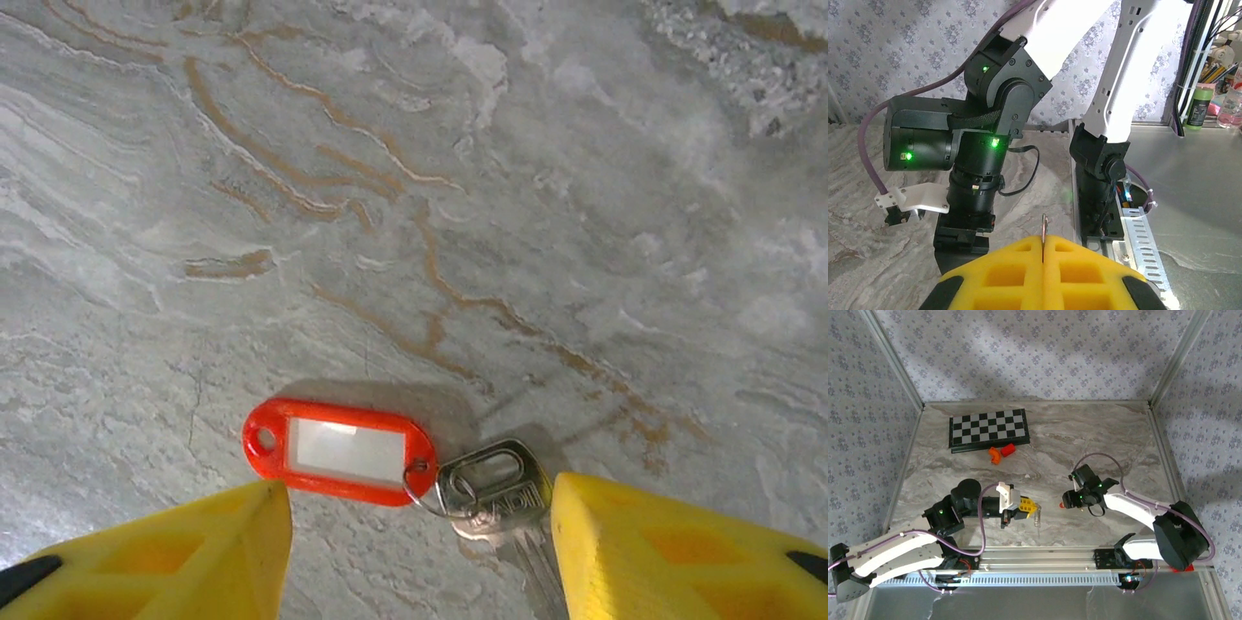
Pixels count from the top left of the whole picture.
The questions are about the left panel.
> What's the distance from my viewpoint to the surface at [579, 468]?
10.9 cm
> Check whether the distance from the camera to the surface at [348, 416] is below 7.5 cm.
no
> Give me the depth of the red oblong tag at [339, 449].
12.0 cm
> what's the real distance the surface at [745, 328] to the red oblong tag at [339, 449]
9.1 cm
> In the actual world, the surface at [611, 171] is how far from the surface at [348, 416]?
7.8 cm
> Determine the distance from the surface at [579, 468] to the surface at [783, 273].
5.6 cm
